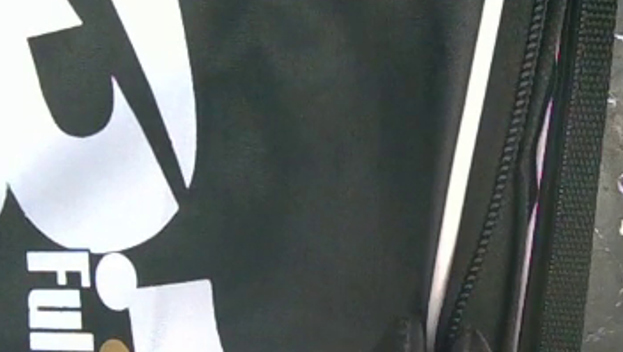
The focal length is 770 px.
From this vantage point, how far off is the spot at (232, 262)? Around 9 inches.
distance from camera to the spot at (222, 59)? Around 8 inches.
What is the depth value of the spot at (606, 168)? Approximately 8 inches.
